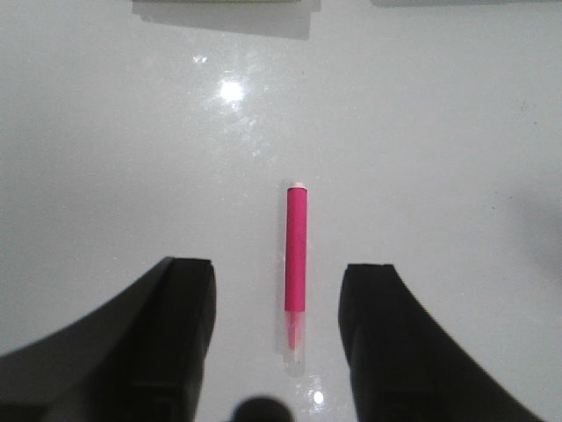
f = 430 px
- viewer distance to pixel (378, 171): 35.1 cm.
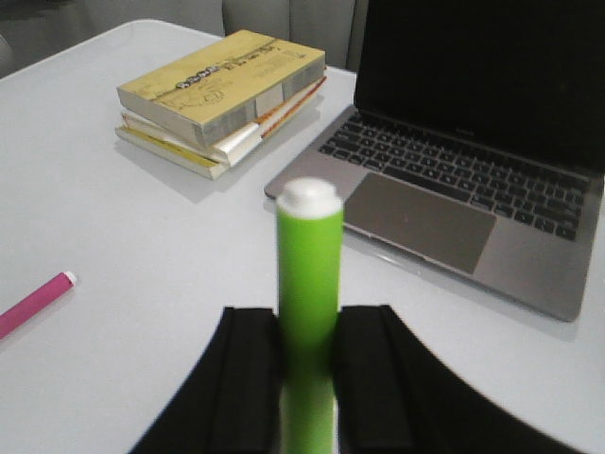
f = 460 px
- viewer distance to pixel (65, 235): 45.3 cm.
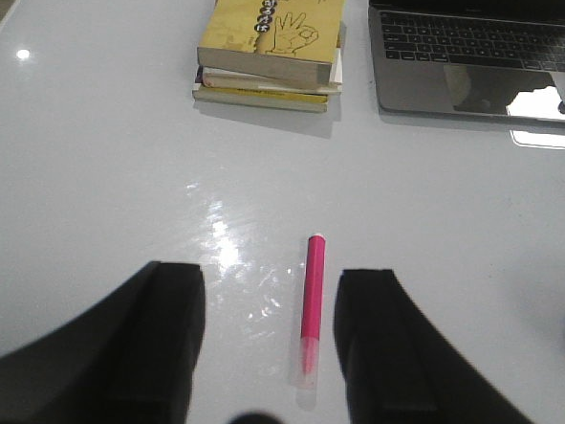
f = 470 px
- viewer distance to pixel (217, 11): 52.5 cm.
